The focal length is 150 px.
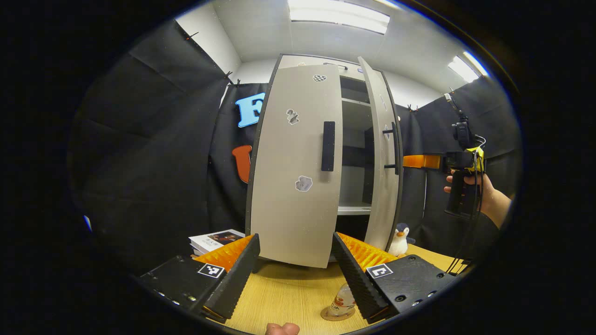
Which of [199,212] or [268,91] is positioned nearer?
[268,91]

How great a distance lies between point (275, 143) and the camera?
442 millimetres

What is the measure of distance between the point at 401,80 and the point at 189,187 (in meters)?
2.50

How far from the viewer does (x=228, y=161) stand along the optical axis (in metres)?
0.98

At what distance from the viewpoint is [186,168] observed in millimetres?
724

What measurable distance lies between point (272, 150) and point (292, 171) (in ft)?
0.33

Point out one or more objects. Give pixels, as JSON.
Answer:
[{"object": "round coaster", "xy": [332, 318]}, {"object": "clear bottle", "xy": [343, 297]}, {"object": "toy penguin", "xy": [400, 239]}]

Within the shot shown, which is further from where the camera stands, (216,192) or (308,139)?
(216,192)

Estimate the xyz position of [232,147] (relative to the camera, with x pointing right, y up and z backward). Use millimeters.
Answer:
(-476, 184, -1006)

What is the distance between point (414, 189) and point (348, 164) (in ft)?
2.78

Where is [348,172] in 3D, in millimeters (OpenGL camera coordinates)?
(249, -17, -699)

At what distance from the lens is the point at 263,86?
110.4cm

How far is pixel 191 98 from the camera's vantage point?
67.0 cm

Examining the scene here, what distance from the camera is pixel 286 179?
1.364ft

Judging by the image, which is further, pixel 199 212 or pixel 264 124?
pixel 199 212

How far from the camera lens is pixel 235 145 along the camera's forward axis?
3.351 ft

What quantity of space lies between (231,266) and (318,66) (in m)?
0.65

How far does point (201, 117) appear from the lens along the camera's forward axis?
0.81m
